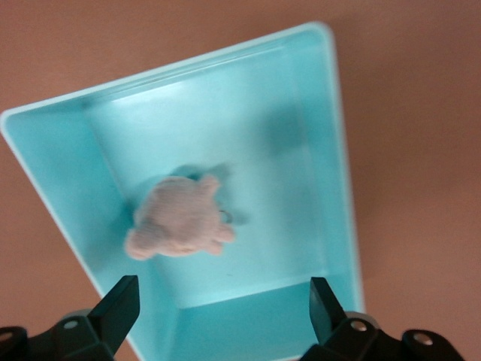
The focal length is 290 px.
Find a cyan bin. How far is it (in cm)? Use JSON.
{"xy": [342, 158], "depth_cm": 23.0}
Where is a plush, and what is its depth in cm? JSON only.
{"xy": [179, 219], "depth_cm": 28.0}
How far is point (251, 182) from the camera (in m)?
0.34
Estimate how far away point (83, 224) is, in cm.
26.4
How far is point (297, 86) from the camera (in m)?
0.30
